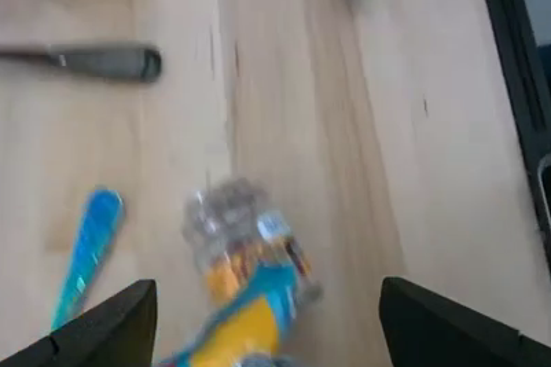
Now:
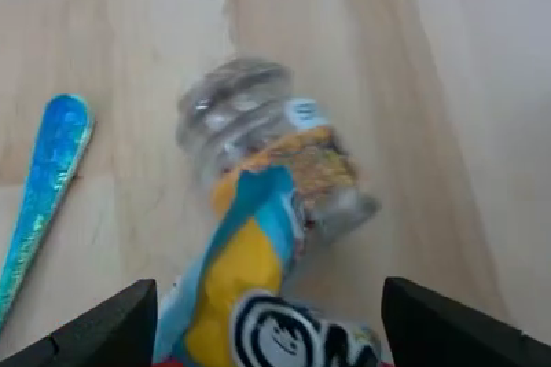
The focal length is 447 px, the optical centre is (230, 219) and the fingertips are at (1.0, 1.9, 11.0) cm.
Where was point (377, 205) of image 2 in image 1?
[320, 292]
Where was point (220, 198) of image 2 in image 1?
[210, 284]
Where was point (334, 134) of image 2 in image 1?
[291, 239]
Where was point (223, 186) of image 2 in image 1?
[215, 273]
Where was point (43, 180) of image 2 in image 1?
[85, 252]
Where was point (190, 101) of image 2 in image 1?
[194, 210]
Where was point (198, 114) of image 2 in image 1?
[200, 222]
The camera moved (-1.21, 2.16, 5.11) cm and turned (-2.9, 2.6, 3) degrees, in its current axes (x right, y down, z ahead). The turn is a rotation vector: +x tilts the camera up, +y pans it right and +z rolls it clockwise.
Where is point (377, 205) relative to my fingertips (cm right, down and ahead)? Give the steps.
Same point in image 1: (320, 292)
Lens distortion: small
Without the rotation = (320, 292) rotated by (2.9, -2.6, -3) degrees = (302, 264)
Disparity in x = 302 - 377 = -75 px
Pixels from centre = 302 - 230 = 72 px
Depth = (focal length * move right - pixels from centre * move ahead) / disparity = (447 * (-1.21) - 72 * 5.11) / (-75) = (-540.87 - 367.92) / (-75) = -908.79 / (-75) = 12.1 cm
Right of the camera = (x - centre x) * depth / focal length = (377 - 230) * 12.1 / 447 = 4.0 cm
Down from the camera = (y - centre y) * depth / focal length = (205 - 219) * 12.1 / 447 = -0.4 cm
From the fingertips = (right, down, depth) - fingertips = (4.0, -0.4, 12.1) - (1.0, 1.9, 11.0) = (3.0, -2.3, 1.1) cm
Between the fingers? no
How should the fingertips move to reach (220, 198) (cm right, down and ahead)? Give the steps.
Same point in image 1: (210, 284)
Lens distortion: small
Without the rotation = (210, 284) rotated by (2.9, -2.6, -3) degrees = (193, 263)
Disparity in y = 263 - 198 = 65 px
Pixels from centre = 263 - 219 = 44 px
Depth = (focal length * move down - pixels from centre * move ahead) / disparity = (447 * 2.16 - 44 * 5.11) / 65 = (965.52 - 224.84) / 65 = 740.68 / 65 = 11.4 cm
Right of the camera = (x - centre x) * depth / focal length = (220 - 230) * 11.4 / 447 = -0.3 cm
Down from the camera = (y - centre y) * depth / focal length = (198 - 219) * 11.4 / 447 = -0.5 cm
From the fingertips = (right, down, depth) - fingertips = (-0.3, -0.5, 11.4) - (1.0, 1.9, 11.0) = (-1.3, -2.4, 0.4) cm
Between the fingers? no
